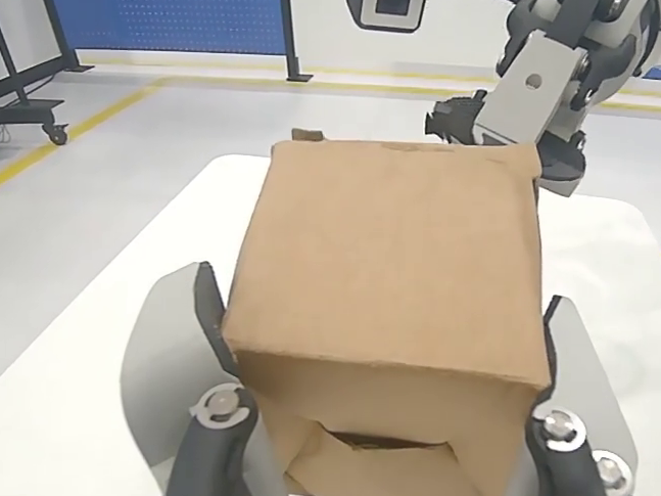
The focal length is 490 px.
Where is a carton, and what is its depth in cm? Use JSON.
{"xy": [391, 290], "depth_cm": 10.5}
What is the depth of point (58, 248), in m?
1.592
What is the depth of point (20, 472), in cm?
31.0
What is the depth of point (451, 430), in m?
0.107
